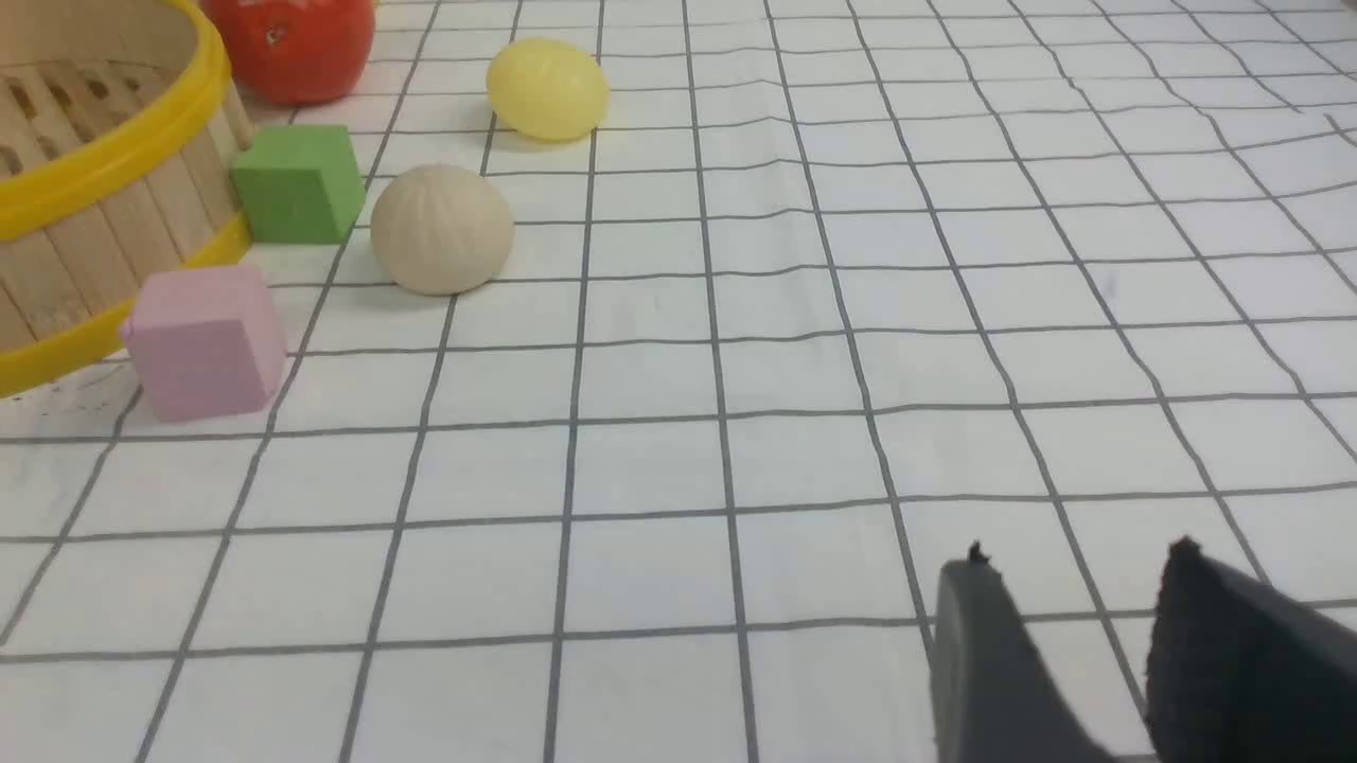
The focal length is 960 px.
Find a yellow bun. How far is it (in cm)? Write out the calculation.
Position in the image: (546, 89)
Endpoints: (487, 90), (610, 90)
Span in pixels = 610 - 487 = 123 px
Real span: about 5.5 cm
Depth = focal length * real span / span in pixels = 960 * 5.5 / 123 = 42.9 cm
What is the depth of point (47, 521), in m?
0.282
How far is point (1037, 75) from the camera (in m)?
0.490
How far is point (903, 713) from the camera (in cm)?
23.5
